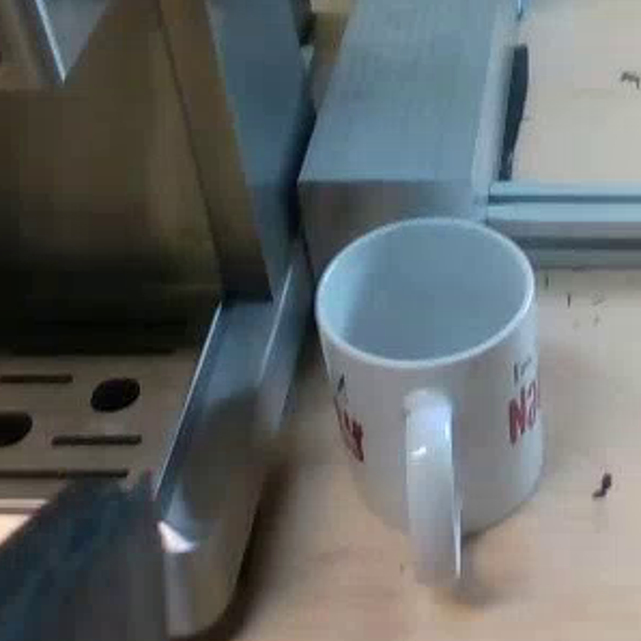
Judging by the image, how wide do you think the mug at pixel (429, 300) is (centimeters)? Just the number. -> 7.6
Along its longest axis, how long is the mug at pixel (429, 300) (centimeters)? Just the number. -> 14.0
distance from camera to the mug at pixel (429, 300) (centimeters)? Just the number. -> 53.1
